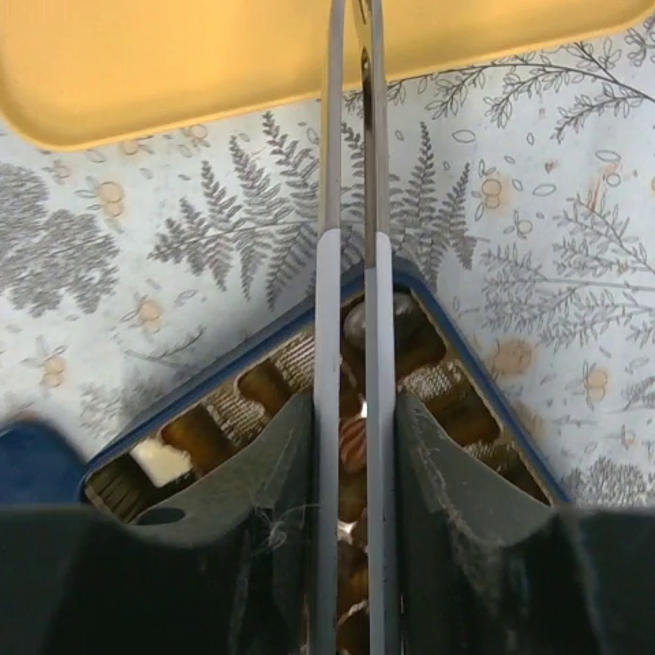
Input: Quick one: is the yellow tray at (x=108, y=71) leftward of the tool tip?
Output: yep
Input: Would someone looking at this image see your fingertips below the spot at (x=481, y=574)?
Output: nope
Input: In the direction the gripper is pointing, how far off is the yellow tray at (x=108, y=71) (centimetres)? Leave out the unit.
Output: 18.2
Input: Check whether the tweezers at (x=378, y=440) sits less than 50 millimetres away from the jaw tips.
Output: yep
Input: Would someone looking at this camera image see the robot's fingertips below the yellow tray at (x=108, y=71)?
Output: yep
